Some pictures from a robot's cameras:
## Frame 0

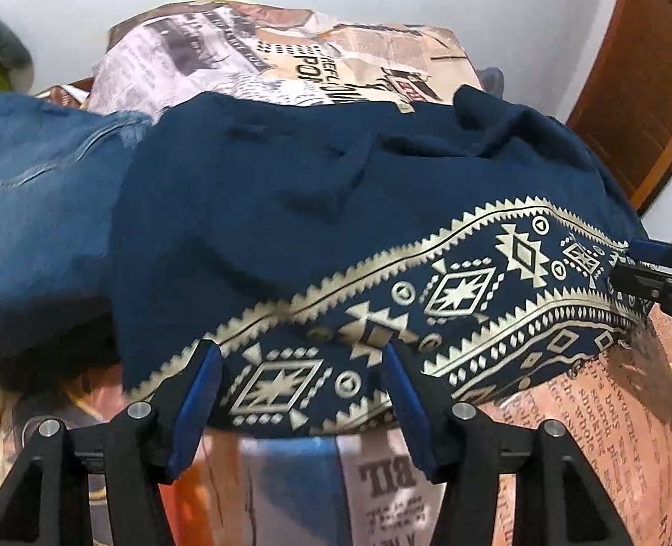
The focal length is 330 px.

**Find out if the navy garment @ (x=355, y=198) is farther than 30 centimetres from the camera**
Nope

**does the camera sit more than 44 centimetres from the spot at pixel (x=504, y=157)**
Nope

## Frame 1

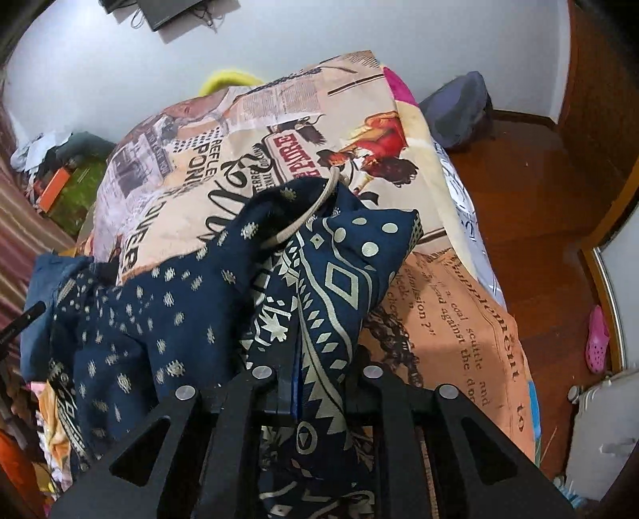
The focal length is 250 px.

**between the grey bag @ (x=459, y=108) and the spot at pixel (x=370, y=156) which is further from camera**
The grey bag @ (x=459, y=108)

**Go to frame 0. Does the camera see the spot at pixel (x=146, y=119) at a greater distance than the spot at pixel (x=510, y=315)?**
Yep

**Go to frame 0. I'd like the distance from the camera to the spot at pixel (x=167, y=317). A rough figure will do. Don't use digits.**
Twelve centimetres

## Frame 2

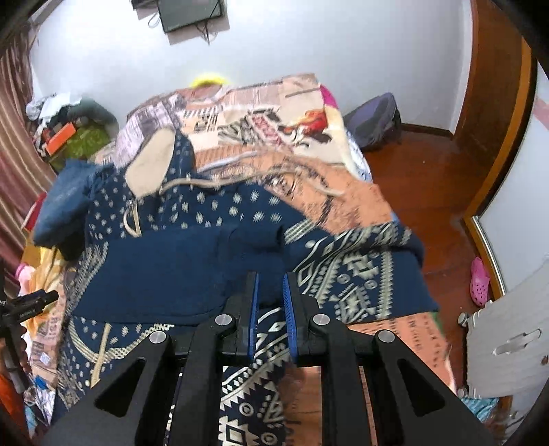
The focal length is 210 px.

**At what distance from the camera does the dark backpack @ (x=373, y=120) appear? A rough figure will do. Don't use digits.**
One hundred ten centimetres

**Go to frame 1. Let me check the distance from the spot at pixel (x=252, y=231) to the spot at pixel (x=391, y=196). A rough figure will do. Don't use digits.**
Twenty-one centimetres

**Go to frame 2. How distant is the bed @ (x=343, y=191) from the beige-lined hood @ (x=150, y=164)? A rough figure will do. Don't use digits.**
Thirty-five centimetres

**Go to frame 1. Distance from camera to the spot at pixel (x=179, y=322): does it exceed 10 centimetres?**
Yep

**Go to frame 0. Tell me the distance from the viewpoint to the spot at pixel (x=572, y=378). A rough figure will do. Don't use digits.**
Fifteen centimetres

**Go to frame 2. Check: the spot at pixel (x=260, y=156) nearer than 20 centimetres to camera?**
Nope

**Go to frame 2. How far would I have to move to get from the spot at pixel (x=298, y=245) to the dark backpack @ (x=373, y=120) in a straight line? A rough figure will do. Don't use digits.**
One hundred thirty centimetres

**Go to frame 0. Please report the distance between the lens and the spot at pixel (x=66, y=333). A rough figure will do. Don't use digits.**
Fourteen centimetres

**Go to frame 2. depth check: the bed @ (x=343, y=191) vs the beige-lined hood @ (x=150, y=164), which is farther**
The beige-lined hood

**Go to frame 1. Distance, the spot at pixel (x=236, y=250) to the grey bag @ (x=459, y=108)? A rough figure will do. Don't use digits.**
One hundred eighteen centimetres

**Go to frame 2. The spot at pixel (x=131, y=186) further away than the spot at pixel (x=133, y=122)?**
Nope

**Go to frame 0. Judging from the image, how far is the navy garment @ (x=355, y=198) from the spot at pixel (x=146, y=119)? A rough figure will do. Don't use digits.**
Seventeen centimetres

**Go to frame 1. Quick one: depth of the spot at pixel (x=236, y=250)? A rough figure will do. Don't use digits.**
Fifteen centimetres

